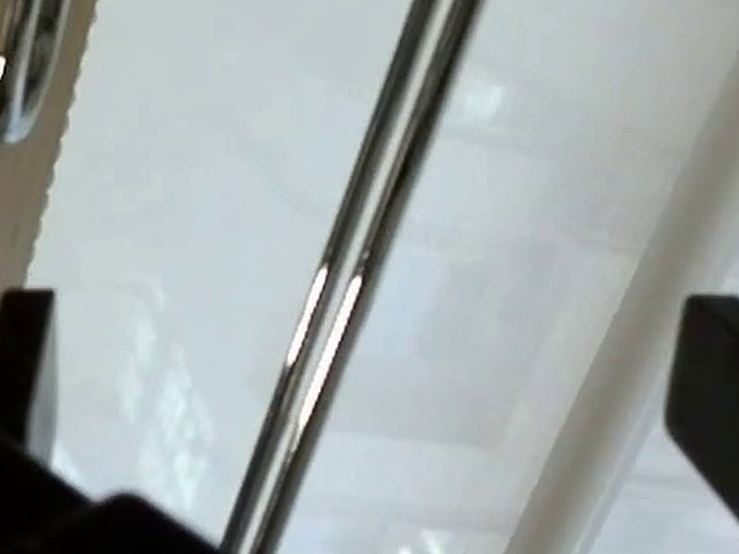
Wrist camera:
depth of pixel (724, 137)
The camera is 0.747 metres from pixel (724, 137).
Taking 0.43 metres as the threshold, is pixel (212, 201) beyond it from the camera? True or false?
true
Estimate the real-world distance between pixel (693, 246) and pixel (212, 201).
That's roughly 0.330 metres.
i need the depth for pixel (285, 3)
It's 0.803 metres away.
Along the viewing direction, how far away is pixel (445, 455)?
About 0.855 metres.
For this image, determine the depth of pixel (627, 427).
Close to 0.820 metres.
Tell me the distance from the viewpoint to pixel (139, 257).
0.884 metres, roughly.
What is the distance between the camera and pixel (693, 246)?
It's about 0.772 metres away.
